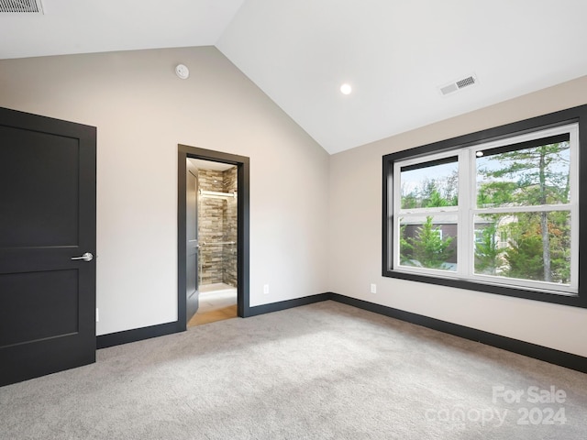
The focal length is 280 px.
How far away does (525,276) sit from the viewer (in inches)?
112

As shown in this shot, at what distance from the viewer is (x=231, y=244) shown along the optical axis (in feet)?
21.0

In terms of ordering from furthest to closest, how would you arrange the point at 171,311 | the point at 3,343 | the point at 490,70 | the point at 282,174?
the point at 282,174 → the point at 171,311 → the point at 490,70 → the point at 3,343

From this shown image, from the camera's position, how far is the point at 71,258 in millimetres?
2416

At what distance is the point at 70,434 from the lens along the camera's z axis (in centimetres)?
165

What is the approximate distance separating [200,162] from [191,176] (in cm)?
185

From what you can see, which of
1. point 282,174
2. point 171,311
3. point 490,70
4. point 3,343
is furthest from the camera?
point 282,174

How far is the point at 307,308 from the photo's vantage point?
4273 mm

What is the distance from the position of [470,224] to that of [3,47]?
4.65 meters

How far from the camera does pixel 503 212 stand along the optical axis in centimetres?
296

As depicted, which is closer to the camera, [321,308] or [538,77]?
[538,77]

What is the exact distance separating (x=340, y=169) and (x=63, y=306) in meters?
3.83

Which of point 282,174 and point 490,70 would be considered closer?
point 490,70

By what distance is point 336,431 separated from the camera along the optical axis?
168 centimetres

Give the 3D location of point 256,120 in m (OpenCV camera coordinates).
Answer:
(-0.52, -1.40, 4.01)

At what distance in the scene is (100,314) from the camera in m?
2.83

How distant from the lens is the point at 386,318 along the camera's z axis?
12.4ft

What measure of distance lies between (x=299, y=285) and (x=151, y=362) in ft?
7.64

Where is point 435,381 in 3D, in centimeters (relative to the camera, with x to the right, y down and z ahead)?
(110, 126, 221)

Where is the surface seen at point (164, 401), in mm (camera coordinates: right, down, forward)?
(-895, 1258, 1977)

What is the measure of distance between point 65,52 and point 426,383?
4.27 m

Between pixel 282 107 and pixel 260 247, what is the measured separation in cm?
208

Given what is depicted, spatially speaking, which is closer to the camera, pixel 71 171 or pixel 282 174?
pixel 71 171
